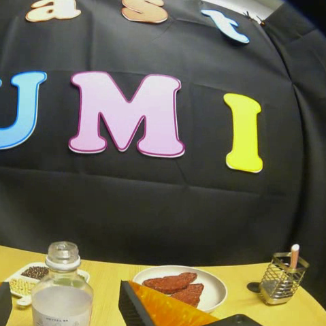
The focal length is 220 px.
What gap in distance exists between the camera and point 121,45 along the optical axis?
26.82 inches

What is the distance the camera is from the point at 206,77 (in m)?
0.727

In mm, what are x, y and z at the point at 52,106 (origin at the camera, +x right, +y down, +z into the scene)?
(-319, -211, 609)

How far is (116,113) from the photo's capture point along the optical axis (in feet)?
2.115

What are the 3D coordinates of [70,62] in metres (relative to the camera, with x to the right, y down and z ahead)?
(-0.264, -0.400, 0.637)

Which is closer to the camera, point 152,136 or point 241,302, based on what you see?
point 241,302

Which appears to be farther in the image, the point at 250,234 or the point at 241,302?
the point at 250,234

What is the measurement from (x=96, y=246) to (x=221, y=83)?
748 millimetres

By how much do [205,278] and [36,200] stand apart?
53.2cm

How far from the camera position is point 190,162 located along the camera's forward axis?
67.8 cm

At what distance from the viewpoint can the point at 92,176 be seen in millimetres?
614

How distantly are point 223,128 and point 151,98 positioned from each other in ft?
0.829

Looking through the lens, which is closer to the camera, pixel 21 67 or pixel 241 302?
pixel 241 302

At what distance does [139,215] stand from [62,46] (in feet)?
2.302

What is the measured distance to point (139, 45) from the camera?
694 millimetres

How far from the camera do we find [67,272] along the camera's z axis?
5.57 inches

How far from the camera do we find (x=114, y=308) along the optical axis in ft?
0.948

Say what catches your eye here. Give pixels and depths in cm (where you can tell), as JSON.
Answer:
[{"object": "clear bottle", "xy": [62, 311]}, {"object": "white plate", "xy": [214, 290], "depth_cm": 38.1}, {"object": "wire holder", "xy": [283, 278]}]
